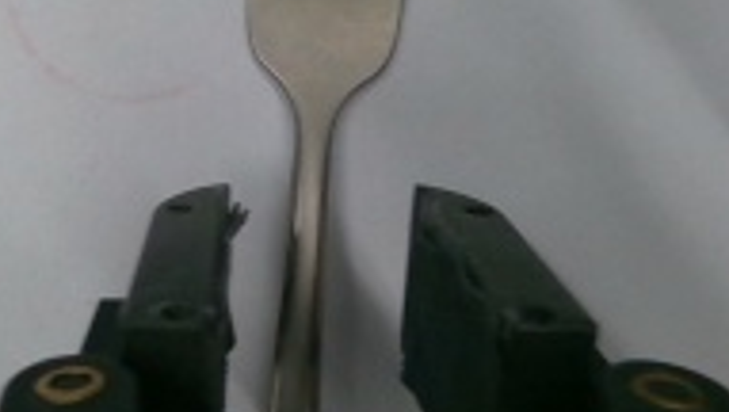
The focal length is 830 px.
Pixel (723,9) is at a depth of 136mm.
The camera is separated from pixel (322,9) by 125mm.
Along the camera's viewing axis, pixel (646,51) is 133mm out.
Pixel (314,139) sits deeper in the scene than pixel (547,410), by 48mm.
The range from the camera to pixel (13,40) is 118mm.
